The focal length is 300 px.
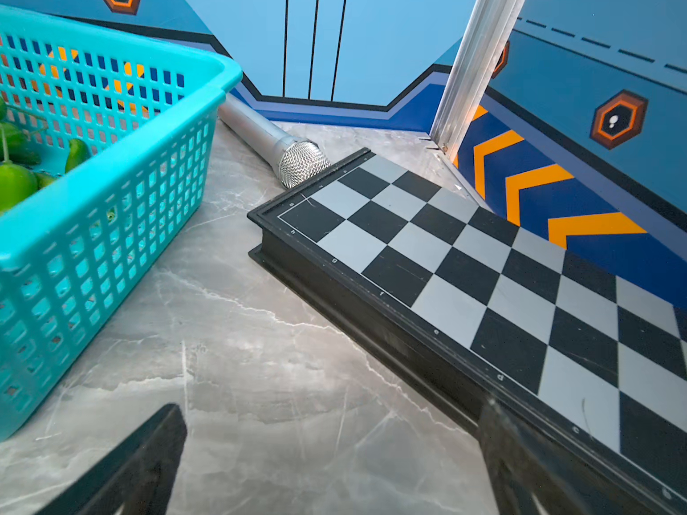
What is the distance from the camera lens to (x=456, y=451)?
168 mm

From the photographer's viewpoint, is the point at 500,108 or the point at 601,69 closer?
the point at 601,69

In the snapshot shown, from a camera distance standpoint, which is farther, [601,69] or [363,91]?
[363,91]

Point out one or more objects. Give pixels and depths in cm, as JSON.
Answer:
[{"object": "chessboard", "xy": [489, 275], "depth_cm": 21.1}]

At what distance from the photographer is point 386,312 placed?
17.4cm

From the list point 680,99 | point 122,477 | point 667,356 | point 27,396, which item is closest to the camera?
point 122,477

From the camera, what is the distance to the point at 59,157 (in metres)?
0.254

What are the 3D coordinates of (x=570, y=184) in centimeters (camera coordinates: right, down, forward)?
(23.9, -7.2, 32.8)

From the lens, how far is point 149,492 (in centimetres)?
8.1

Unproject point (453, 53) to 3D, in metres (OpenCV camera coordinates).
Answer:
(0.162, -0.284, 0.448)

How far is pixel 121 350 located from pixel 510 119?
0.473 metres

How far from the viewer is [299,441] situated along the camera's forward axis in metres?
0.155

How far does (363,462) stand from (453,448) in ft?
0.169

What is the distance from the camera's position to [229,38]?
0.371 m

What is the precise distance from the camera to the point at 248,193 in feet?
0.945

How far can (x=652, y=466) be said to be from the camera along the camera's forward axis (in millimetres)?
144

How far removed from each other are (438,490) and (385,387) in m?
0.051

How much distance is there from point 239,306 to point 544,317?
195mm
